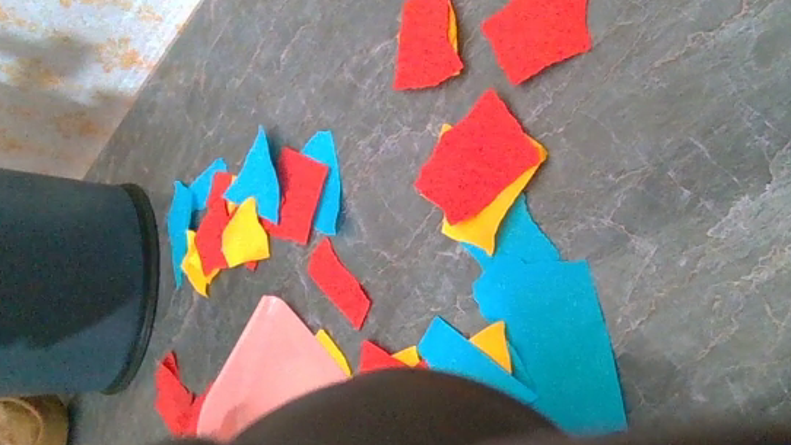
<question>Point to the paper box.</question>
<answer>Paper box not found</answer>
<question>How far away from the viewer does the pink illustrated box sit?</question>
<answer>Pink illustrated box not found</answer>
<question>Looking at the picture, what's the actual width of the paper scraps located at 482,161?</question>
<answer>6.5 cm</answer>
